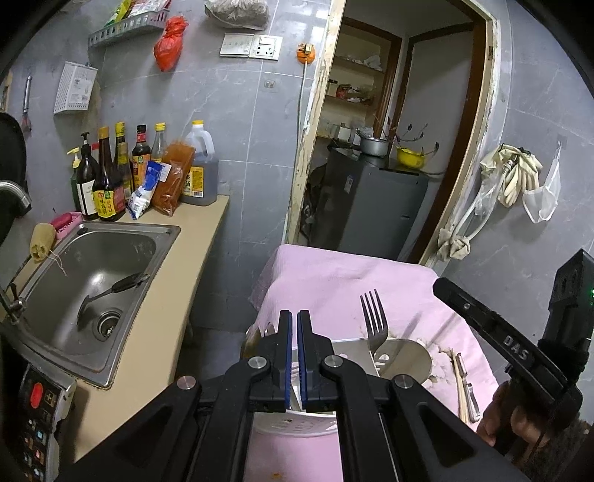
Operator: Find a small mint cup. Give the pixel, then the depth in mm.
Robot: This photo doesn't show any small mint cup.
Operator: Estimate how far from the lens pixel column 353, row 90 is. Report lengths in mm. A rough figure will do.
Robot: The camera is 1537 mm from pixel column 353, row 90.
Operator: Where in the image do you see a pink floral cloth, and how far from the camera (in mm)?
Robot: column 333, row 274, 477 mm
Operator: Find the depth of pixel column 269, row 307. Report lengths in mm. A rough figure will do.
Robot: Roughly 396 mm.
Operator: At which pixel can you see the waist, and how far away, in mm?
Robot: I don't see any waist in this image.
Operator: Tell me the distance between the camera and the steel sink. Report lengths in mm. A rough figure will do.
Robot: It's roughly 467 mm from the lens.
